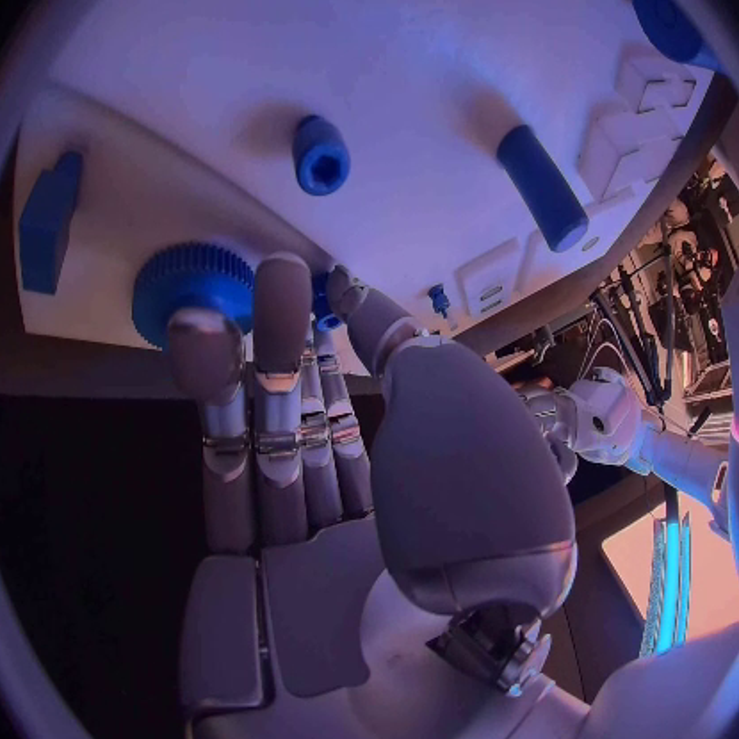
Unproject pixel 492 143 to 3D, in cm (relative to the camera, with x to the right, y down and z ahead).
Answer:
(5.0, -7.6, 7.6)

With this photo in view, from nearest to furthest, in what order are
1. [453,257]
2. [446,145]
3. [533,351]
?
[446,145] → [453,257] → [533,351]

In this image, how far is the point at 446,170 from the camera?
0.280 ft

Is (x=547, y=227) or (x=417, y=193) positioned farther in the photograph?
(x=417, y=193)

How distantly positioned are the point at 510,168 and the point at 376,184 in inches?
2.06

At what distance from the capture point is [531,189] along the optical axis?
6.3 cm

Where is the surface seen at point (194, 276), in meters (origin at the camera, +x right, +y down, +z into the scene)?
(-0.068, -0.029, 0.078)

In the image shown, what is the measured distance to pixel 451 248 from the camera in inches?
5.53

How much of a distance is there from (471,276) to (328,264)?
10.8 cm

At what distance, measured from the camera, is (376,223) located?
0.345 feet

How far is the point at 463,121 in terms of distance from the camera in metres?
0.066

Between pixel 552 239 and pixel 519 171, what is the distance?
24mm

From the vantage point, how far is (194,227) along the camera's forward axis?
72 mm

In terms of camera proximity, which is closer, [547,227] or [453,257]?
[547,227]

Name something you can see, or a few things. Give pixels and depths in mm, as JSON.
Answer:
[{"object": "blue ribbed knob", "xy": [191, 282], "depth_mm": 78}]

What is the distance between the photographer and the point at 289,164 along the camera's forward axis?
0.067 meters

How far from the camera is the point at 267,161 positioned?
6.4 cm

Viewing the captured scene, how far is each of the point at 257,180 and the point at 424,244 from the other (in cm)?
9.4
